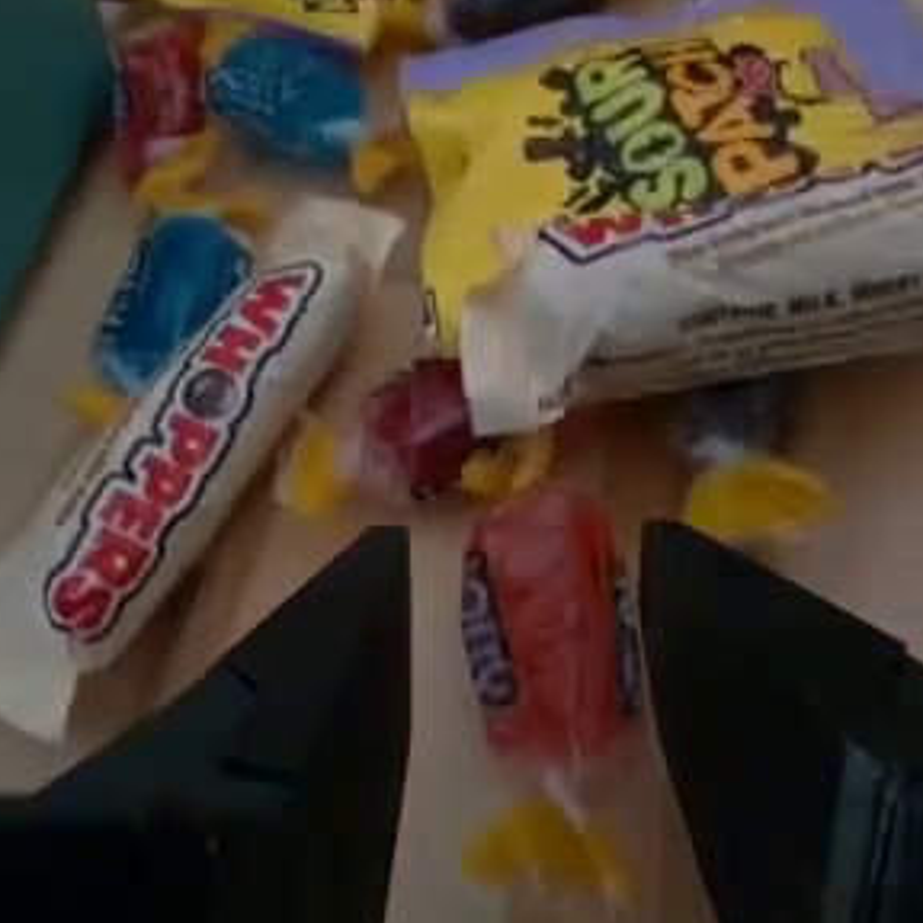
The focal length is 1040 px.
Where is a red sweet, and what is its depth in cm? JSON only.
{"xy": [549, 636], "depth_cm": 11.4}
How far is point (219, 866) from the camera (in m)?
0.043
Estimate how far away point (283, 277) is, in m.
0.141
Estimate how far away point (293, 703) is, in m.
0.067
